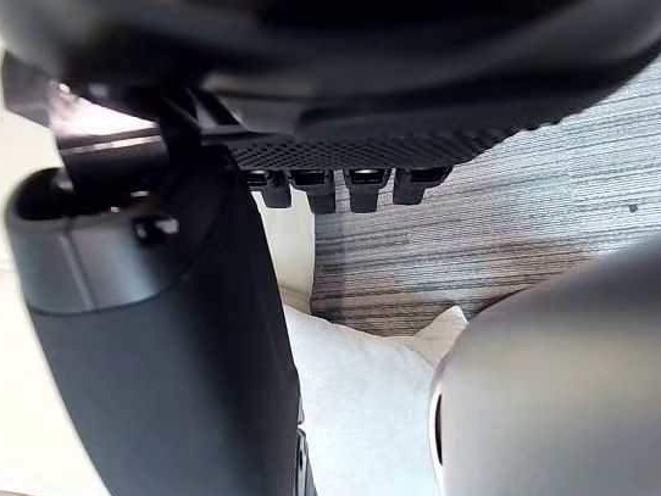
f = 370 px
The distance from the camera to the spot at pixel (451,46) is 0.045m.
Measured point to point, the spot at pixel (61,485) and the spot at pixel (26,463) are 0.040m apart.
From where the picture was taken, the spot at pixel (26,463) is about 0.281m away.
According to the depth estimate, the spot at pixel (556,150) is 0.592m from the camera.
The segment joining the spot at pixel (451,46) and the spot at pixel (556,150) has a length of 0.657m.
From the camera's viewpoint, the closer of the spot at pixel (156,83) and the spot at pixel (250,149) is the spot at pixel (156,83).
